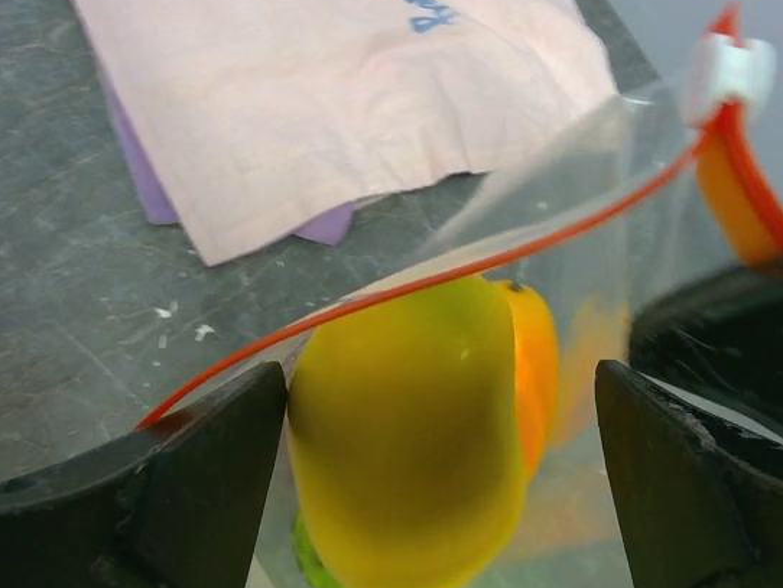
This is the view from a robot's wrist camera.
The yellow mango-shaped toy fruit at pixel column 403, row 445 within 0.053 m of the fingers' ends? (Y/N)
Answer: Y
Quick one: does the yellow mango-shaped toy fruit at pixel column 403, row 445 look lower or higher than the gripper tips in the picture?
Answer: lower
